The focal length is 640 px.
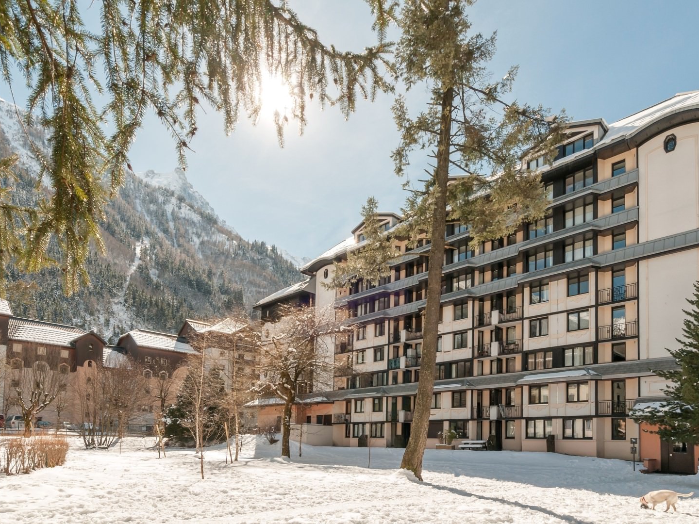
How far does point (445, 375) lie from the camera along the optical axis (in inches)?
2236

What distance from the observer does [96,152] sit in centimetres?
581

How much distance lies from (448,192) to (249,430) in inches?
1689

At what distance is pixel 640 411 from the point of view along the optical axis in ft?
112

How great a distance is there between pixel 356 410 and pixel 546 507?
1984 inches

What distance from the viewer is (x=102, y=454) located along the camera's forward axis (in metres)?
35.8

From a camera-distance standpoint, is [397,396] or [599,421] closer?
[599,421]

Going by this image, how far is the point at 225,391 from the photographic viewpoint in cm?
3567

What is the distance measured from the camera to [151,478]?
20.8m

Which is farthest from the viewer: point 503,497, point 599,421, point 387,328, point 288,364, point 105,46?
point 387,328

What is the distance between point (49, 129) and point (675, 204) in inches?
1637

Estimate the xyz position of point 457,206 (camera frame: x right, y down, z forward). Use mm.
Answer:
(3810, -1969, 22627)

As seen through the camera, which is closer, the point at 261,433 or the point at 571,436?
the point at 571,436

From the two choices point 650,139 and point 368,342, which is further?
point 368,342

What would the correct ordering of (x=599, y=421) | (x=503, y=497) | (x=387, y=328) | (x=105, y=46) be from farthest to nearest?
(x=387, y=328) > (x=599, y=421) > (x=503, y=497) > (x=105, y=46)

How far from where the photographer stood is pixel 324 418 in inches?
2691

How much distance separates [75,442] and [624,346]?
41519mm

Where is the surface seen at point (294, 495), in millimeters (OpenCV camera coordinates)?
(-1399, 5935, 16156)

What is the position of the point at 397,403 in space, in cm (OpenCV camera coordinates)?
(447, 1329, 5968)

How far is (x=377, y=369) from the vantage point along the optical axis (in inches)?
2505

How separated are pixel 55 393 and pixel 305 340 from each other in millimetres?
31345

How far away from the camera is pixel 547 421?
4652 cm

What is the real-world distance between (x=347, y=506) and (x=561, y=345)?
36141mm
